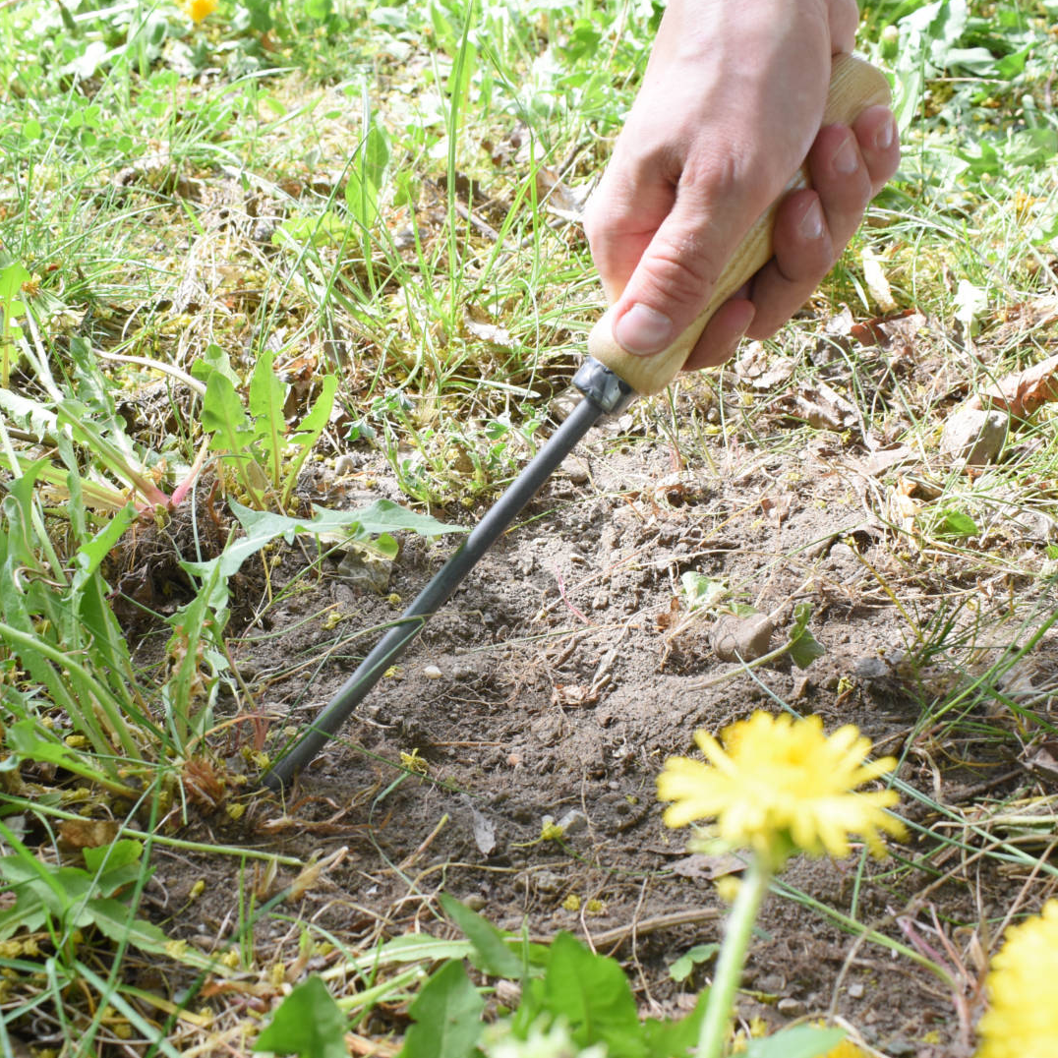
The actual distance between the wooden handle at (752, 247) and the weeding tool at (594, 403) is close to 7.5 cm.
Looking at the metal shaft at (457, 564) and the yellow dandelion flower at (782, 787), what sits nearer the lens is the yellow dandelion flower.
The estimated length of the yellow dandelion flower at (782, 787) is 4.7 cm.
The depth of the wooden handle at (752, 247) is 48.2 cm.
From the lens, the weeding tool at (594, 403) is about 46.0 cm away.
